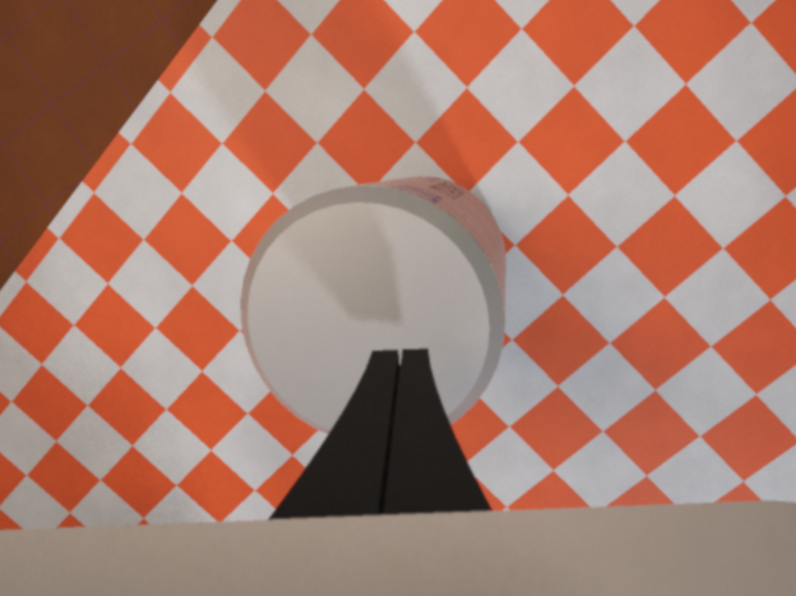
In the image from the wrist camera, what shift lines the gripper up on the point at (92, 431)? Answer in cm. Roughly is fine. left: 18, down: 12
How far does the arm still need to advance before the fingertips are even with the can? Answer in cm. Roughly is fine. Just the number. 2
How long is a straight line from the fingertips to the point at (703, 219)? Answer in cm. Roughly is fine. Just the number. 17
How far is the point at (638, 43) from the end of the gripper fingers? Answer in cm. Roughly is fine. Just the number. 18
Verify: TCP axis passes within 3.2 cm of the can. Yes.
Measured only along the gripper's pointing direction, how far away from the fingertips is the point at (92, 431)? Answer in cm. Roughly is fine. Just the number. 13
